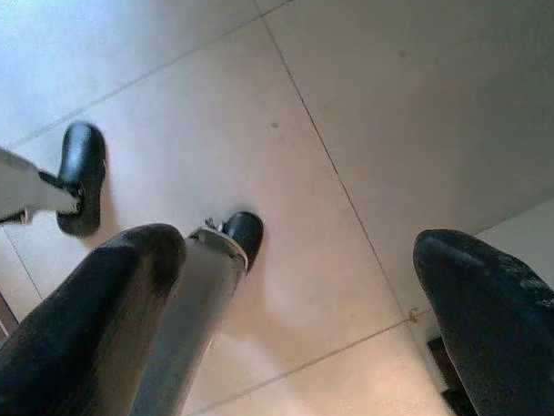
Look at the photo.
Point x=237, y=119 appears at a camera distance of 23.7 inches.
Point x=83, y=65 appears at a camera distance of 23.9 inches.
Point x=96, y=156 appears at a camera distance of 23.6 inches.
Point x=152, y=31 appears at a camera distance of 23.4 inches.
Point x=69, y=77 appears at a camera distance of 24.1 inches.
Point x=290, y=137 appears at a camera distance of 23.6 inches.
